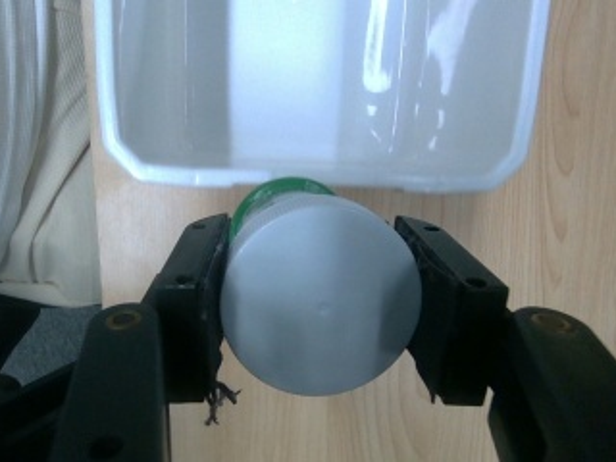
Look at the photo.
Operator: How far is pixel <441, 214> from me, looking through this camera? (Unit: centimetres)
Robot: 32.6cm
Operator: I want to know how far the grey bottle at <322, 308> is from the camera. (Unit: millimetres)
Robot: 81mm
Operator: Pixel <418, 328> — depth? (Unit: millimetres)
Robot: 88mm
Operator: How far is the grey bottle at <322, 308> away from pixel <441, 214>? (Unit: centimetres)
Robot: 26.5cm
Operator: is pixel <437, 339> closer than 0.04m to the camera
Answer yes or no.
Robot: no
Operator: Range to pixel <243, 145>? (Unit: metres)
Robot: 0.294m
